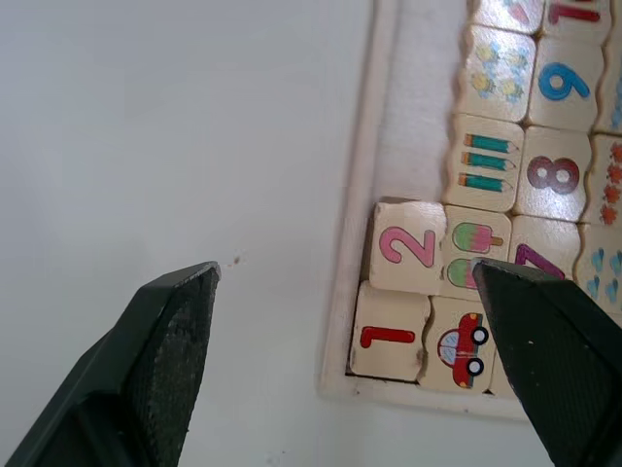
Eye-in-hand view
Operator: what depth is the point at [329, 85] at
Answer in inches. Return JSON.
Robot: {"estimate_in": 6.1}
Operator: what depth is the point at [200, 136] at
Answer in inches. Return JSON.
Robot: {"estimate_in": 6.0}
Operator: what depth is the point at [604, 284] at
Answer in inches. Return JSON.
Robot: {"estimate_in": 5.9}
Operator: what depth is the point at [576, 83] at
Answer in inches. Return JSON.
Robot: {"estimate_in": 5.9}
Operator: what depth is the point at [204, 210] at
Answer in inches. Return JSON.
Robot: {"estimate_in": 5.9}
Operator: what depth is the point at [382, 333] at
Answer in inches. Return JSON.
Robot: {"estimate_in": 5.8}
